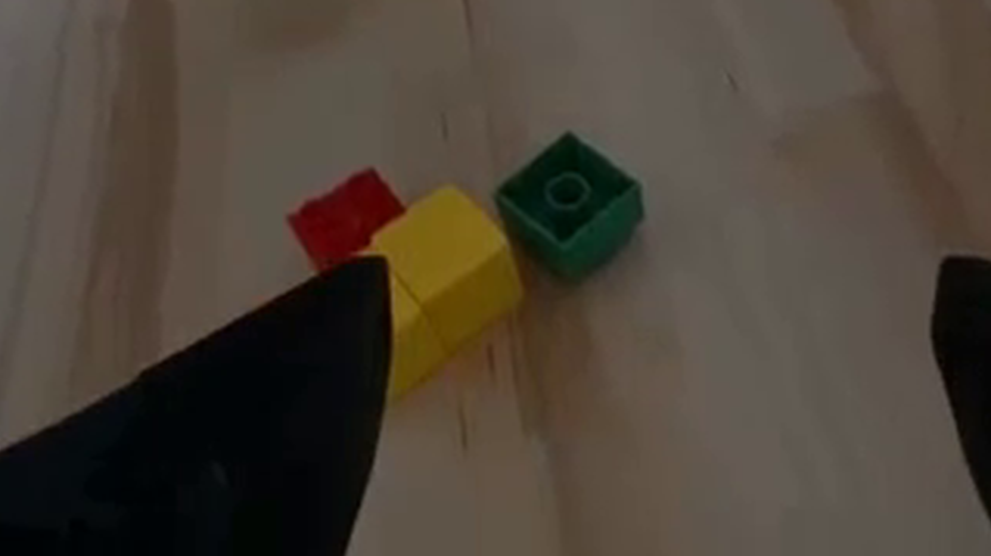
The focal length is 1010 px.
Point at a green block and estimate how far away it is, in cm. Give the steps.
Pixel: (570, 200)
Opposite edges: (529, 164), (615, 250)
Size in the image = √((615 − 529)² + (250 − 164)²) = 122 px
Real size ≈ 3.7 cm
Depth = focal length × real size ÷ size in the image = 1010 × 3.7 ÷ 122 = 30.6 cm
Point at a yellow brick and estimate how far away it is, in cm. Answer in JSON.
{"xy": [417, 346], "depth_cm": 28.2}
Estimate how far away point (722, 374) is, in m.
0.28
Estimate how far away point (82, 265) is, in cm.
33.5
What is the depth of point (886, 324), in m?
0.29
